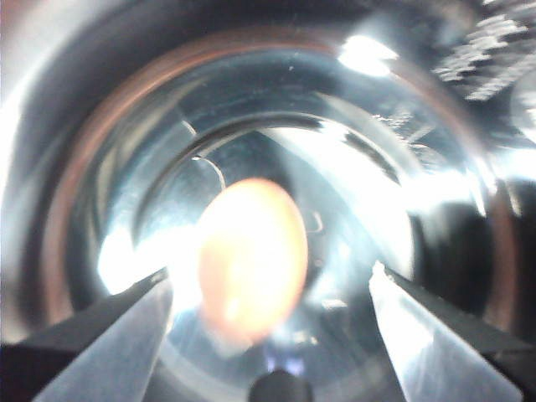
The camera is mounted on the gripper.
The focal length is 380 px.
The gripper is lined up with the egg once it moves 7 mm to the left and 10 mm up.
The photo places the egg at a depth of 121 mm.
